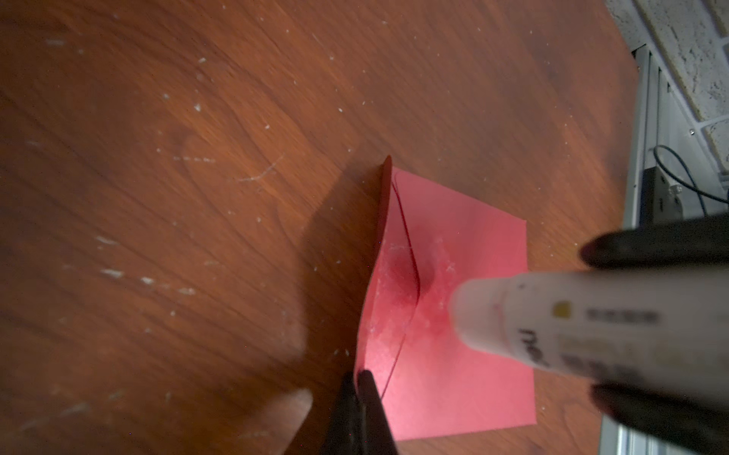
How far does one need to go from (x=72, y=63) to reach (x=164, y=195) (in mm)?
44

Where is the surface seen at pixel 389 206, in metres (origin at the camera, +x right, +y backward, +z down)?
(0.014, -0.114, -0.012)

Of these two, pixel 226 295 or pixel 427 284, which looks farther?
pixel 427 284

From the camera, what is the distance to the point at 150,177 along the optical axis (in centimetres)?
8.1

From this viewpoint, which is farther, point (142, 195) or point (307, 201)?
point (307, 201)

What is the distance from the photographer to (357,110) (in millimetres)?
120

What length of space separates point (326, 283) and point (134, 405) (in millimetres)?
64

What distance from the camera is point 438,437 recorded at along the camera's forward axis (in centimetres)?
11.3

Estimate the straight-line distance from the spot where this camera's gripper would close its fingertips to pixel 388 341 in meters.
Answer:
0.020

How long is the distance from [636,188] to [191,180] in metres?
0.395

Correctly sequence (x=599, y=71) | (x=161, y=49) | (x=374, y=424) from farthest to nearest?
(x=599, y=71) → (x=161, y=49) → (x=374, y=424)

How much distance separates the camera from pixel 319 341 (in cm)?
9.6

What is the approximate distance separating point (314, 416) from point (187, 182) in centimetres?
8.8

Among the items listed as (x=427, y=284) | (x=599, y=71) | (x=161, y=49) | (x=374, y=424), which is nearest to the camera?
(x=374, y=424)

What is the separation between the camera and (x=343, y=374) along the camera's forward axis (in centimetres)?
9.8

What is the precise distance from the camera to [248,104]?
9.8 cm

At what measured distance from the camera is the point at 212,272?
0.276ft

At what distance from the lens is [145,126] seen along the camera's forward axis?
0.083 metres

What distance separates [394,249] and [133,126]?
0.101 m

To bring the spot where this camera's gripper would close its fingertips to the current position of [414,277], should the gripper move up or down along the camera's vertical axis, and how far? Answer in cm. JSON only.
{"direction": "up", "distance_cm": 3.2}

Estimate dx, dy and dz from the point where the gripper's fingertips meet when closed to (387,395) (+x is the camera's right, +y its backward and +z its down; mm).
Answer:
(12, -10, 11)

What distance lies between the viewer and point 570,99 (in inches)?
9.10

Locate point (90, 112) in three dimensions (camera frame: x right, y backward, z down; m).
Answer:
(-0.081, -0.077, -0.035)

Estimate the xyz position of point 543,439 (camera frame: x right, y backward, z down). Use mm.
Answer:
(106, -146, 110)

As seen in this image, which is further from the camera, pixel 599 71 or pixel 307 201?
pixel 599 71

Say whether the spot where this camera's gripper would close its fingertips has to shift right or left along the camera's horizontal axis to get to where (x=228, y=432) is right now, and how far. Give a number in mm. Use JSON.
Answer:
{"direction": "left", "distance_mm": 41}
